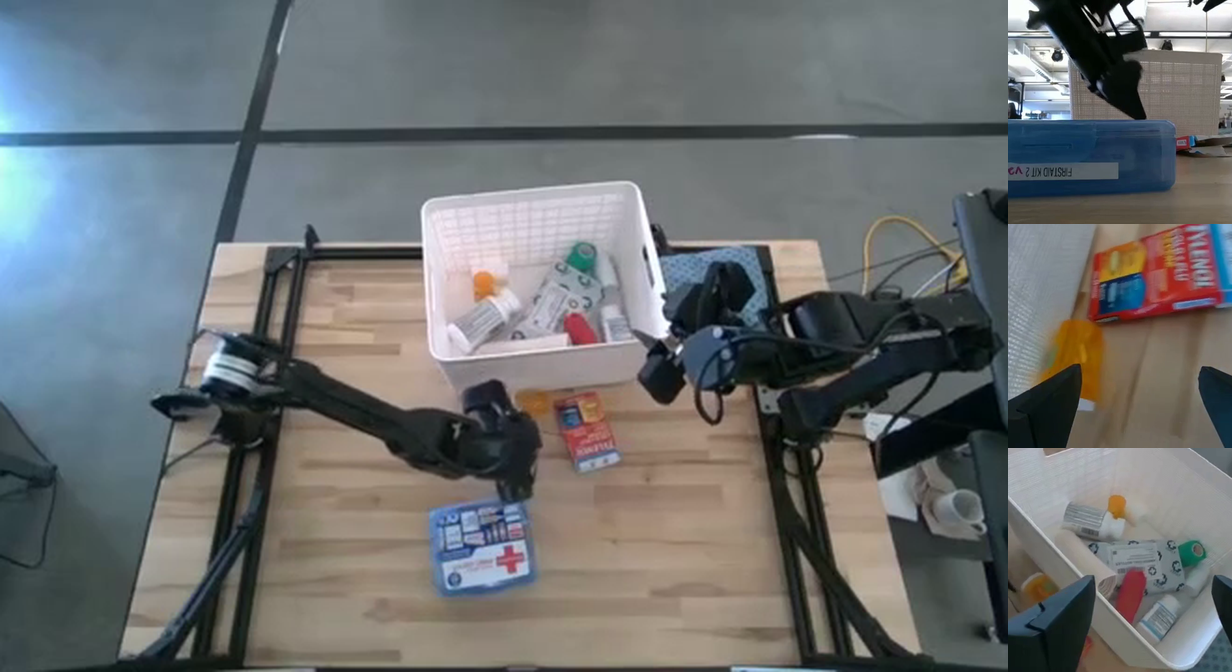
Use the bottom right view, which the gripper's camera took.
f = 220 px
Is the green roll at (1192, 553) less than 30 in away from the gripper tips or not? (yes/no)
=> yes
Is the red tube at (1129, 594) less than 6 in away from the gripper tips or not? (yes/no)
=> no
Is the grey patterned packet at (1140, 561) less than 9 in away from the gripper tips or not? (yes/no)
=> no
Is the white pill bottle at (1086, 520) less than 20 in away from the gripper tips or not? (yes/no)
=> yes
